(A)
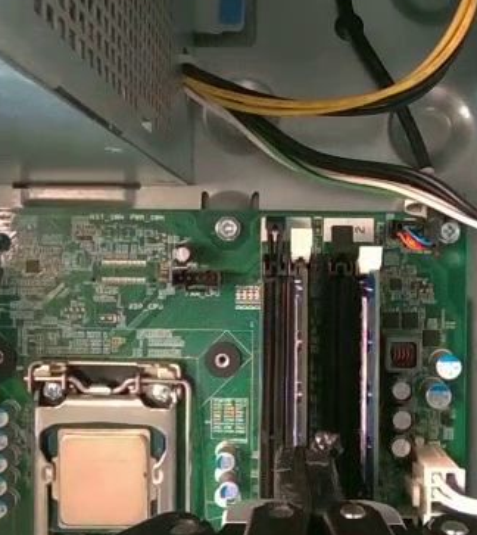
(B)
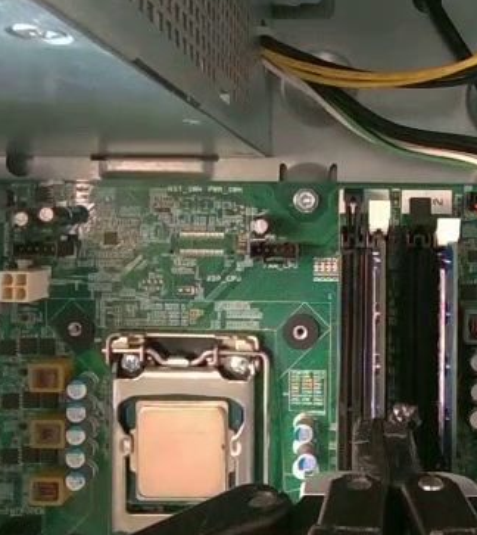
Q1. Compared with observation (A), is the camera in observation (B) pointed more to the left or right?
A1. left

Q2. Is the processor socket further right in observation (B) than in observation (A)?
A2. yes

